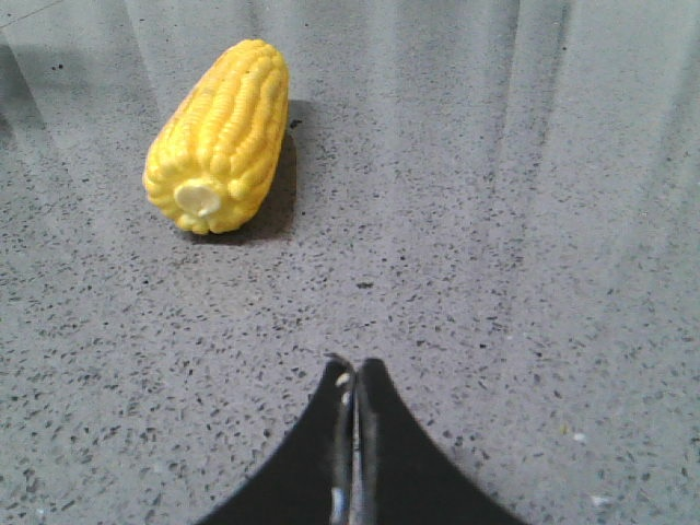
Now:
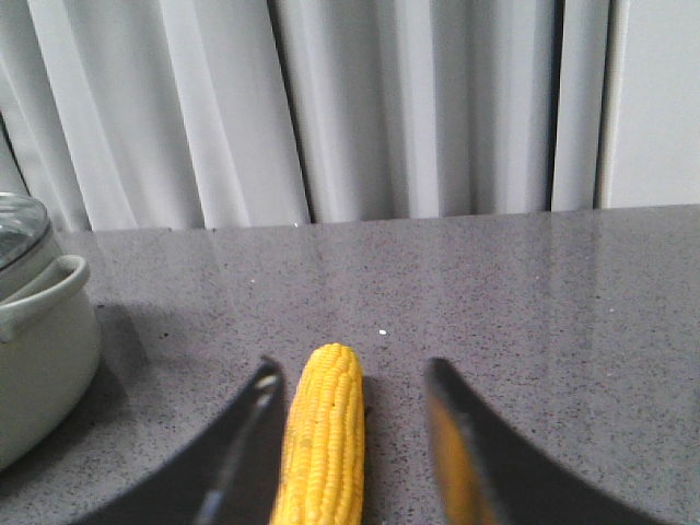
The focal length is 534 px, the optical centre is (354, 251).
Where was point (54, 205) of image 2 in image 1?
out of view
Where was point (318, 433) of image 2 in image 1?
[225, 86]
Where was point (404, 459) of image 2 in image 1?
[331, 157]
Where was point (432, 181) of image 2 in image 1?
out of view
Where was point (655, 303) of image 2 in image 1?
[626, 53]
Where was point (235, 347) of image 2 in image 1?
[143, 77]
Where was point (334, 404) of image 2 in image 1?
[248, 71]
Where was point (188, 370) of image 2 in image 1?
[83, 91]
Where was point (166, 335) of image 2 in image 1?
[61, 67]
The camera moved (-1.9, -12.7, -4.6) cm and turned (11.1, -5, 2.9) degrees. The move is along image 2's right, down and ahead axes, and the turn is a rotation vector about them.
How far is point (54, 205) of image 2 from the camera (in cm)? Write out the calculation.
Same point in image 1: out of view, so can't triangulate
Depth by eye ≈ 80.0 cm
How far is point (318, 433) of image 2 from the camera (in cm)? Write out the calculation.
Same point in image 1: (225, 86)
Lens distortion: small
With the camera's turn undone = (225, 86) rotated by (-11.1, 5, -2.9) degrees = (272, 201)
Disparity in y = 201 - 433 = -232 px
Pixels from centre = 201 - 251 = -50 px
Depth = (focal length * move down - pixels from centre * move ahead) / disparity = (534 * (-12.7) - (-50) * (-4.6)) / (-232) = (-6781.8 - 230) / (-232) = -7011.8 / (-232) = 30.2 cm
